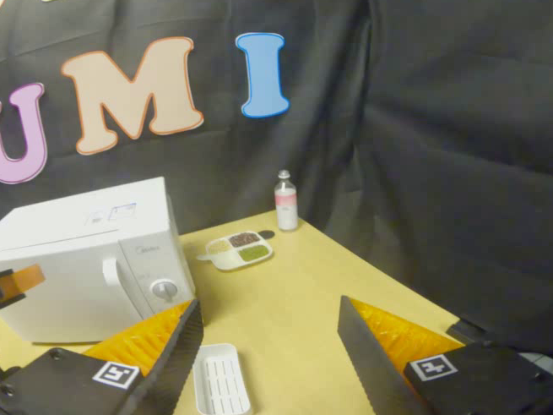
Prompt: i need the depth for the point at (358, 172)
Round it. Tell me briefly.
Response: About 100 centimetres from the camera.

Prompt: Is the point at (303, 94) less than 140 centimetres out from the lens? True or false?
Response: true

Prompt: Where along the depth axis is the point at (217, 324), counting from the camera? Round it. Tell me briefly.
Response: Close to 46 centimetres.

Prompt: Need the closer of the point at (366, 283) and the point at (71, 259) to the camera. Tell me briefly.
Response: the point at (71, 259)

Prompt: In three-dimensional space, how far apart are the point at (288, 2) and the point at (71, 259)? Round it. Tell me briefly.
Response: Somewhere around 94 centimetres.

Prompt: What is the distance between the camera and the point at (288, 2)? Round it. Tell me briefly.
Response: It's 60 centimetres away.

